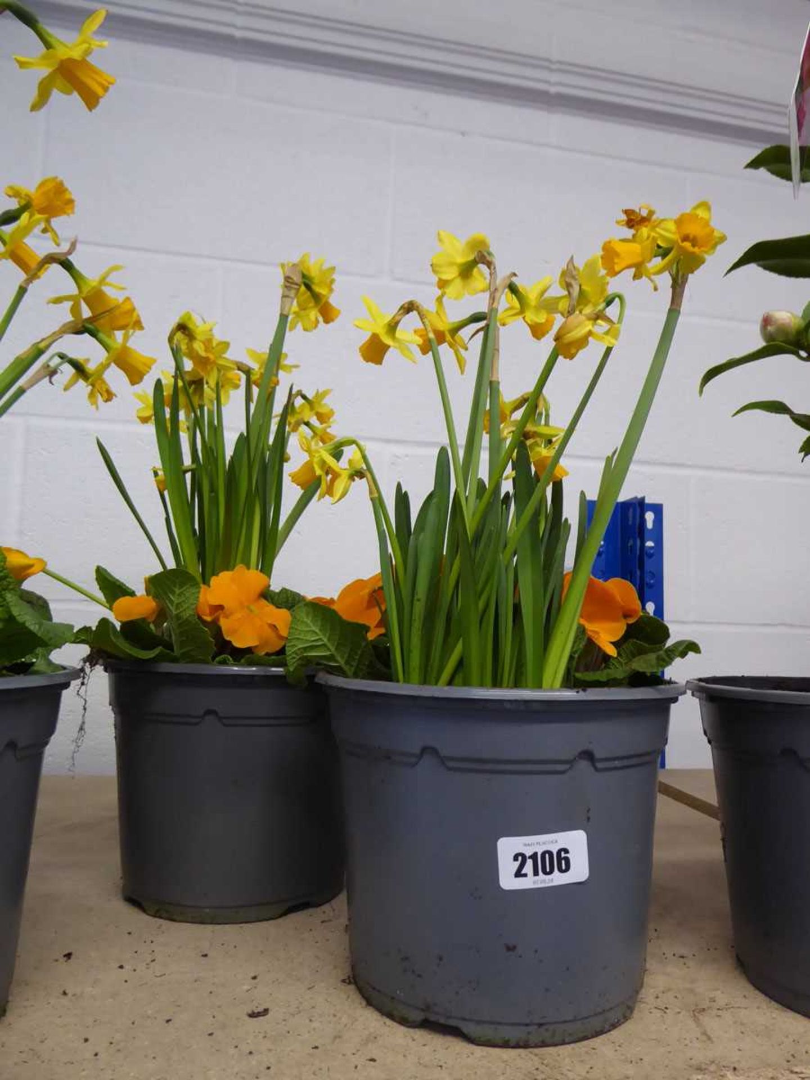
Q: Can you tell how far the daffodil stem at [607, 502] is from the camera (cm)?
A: 67.2 centimetres
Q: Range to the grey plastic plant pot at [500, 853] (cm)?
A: 62.3 centimetres
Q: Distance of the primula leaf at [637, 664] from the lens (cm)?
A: 69.4 centimetres
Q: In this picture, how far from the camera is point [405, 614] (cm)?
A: 69.9 centimetres
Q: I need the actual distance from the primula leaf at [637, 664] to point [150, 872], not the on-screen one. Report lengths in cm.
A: 36.2 centimetres
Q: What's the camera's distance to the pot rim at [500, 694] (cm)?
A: 61.5 centimetres
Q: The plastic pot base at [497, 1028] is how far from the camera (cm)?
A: 62.2 centimetres
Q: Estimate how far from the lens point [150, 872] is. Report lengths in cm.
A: 79.7 centimetres
